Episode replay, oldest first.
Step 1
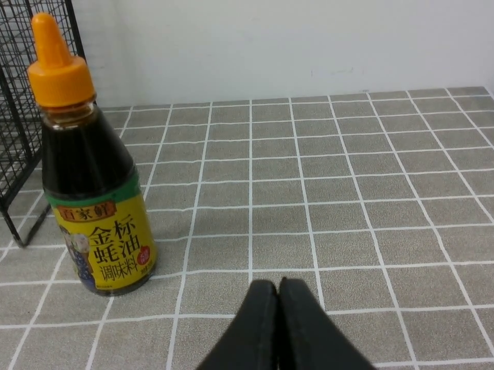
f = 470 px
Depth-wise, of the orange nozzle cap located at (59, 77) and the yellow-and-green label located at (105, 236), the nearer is the orange nozzle cap.
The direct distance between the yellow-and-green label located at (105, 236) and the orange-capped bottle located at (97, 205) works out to 23 mm.
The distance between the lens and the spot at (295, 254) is 347 mm.
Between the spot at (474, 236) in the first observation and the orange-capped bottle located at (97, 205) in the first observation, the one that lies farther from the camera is the spot at (474, 236) in the first observation.
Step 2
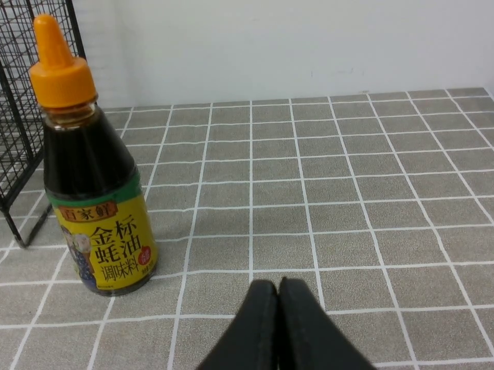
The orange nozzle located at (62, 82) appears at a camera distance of 253 mm.
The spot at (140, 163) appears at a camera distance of 472 mm.
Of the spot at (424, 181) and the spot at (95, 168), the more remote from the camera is the spot at (424, 181).
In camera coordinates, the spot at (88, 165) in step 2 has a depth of 274 mm.
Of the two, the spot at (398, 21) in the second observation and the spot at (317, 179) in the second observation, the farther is the spot at (398, 21) in the second observation.
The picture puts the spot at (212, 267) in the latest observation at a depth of 344 mm.
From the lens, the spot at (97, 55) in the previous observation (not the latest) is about 552 mm away.
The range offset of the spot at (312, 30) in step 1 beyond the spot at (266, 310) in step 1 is 440 mm.
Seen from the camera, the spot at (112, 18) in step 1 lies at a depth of 528 mm.
